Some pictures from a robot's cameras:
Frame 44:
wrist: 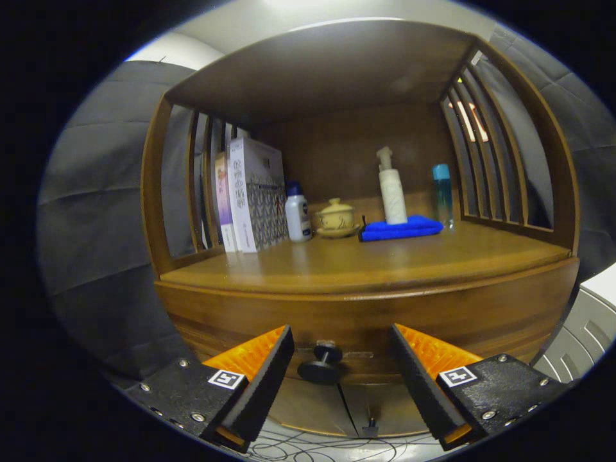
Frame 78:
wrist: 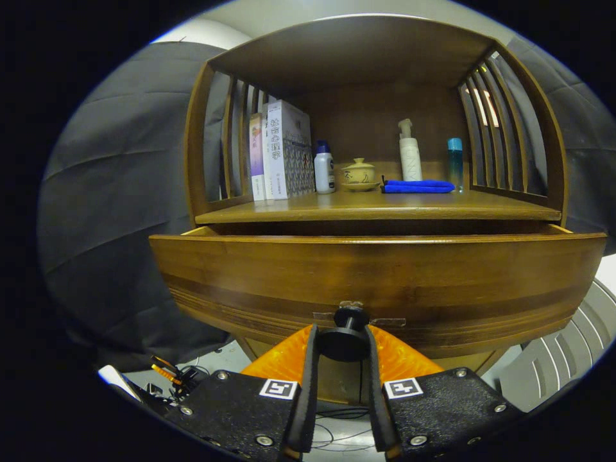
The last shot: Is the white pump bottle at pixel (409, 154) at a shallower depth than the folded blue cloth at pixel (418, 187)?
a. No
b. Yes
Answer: a
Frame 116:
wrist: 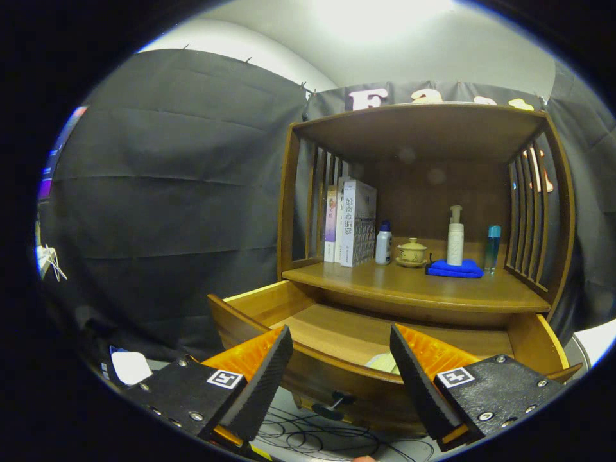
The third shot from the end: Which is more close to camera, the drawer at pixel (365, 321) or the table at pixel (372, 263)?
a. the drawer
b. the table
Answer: a
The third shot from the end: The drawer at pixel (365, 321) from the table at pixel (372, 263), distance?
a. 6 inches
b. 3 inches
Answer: b
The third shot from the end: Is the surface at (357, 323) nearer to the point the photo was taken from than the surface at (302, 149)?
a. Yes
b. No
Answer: a
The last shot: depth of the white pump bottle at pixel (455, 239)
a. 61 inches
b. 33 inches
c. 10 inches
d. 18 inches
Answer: d
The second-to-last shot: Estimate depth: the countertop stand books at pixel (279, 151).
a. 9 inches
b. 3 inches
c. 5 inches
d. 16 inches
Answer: d
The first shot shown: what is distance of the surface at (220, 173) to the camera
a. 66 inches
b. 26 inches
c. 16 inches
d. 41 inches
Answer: c
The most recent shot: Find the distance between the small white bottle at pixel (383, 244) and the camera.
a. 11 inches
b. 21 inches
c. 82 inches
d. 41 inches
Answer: b
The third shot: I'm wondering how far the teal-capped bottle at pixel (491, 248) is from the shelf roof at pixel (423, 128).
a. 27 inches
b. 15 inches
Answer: b
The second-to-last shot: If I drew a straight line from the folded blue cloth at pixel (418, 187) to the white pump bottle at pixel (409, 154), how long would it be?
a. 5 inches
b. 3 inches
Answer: a
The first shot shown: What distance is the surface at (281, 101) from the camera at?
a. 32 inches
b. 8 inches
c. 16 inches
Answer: c
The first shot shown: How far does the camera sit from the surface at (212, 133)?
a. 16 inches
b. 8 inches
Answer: a
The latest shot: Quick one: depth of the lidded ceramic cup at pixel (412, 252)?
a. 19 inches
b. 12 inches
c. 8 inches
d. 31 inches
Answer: a
